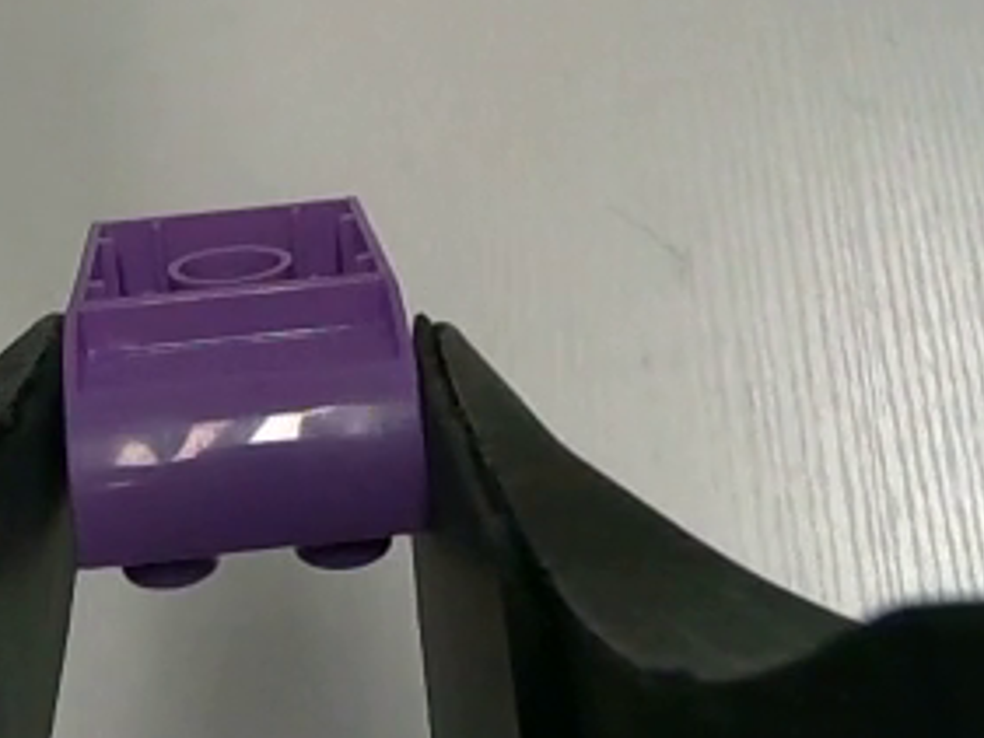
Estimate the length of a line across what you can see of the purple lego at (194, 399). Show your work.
Actual size ≈ 3.2 cm
Endpoints: (67, 412), (415, 377)
Size in pixels = √((415 − 67)² + (412 − 377)²) = 350 px
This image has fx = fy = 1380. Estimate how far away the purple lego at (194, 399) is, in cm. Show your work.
Depth = focal length × actual size ÷ size in pixels = 1380 × 3.2 ÷ 350 = 12.6 cm
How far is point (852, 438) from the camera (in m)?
0.33
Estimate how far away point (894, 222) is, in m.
0.34
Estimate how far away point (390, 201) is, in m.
0.37
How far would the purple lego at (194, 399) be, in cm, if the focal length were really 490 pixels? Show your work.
Depth = focal length × actual size ÷ size in pixels = 490 × 3.2 ÷ 350 = 4.5 cm
